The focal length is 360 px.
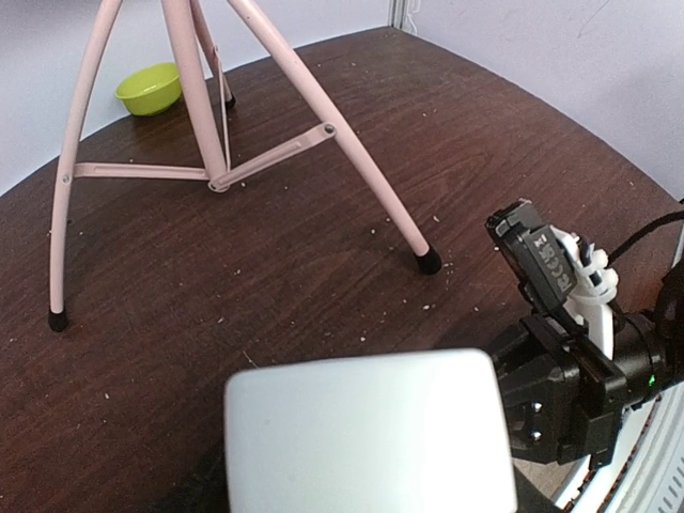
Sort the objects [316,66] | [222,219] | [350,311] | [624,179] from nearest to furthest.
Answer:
[350,311] < [222,219] < [624,179] < [316,66]

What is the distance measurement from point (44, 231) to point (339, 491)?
47.4 centimetres

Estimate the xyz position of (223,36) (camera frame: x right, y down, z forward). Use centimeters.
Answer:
(-21.7, -39.4, 50.4)

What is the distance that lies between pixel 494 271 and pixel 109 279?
37.0 cm

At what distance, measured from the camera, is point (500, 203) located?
0.370 meters

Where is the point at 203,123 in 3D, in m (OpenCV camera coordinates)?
(-0.118, -0.115, 0.256)

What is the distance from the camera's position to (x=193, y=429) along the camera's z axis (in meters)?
0.231

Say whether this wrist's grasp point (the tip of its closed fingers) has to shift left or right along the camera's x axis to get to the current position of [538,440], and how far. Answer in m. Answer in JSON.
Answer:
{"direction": "right", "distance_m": 0.099}

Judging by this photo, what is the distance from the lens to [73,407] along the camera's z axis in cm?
22.6

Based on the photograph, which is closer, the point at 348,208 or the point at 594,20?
the point at 348,208

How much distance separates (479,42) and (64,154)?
0.741 meters

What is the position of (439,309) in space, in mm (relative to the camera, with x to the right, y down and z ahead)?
(75, 35, 296)

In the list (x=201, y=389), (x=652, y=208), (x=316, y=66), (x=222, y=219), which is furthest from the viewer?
(x=316, y=66)

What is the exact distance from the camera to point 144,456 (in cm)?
21.4

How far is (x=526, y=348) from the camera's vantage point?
0.192 meters

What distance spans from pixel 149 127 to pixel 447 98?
44.5 centimetres

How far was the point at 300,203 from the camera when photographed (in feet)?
1.172

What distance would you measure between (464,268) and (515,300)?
0.056 metres

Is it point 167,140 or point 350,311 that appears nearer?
point 350,311

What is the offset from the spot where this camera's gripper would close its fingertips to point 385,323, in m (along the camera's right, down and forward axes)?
(0.027, -0.008, 0.195)

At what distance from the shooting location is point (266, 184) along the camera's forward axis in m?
0.372

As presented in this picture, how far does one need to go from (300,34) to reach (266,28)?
52.5cm

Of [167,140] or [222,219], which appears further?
[167,140]

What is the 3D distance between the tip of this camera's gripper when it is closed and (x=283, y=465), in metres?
0.048

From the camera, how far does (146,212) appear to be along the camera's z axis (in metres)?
0.346

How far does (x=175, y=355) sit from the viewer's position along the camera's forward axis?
0.861 feet

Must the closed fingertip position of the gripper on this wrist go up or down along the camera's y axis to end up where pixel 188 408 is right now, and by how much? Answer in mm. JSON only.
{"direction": "down", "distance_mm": 54}
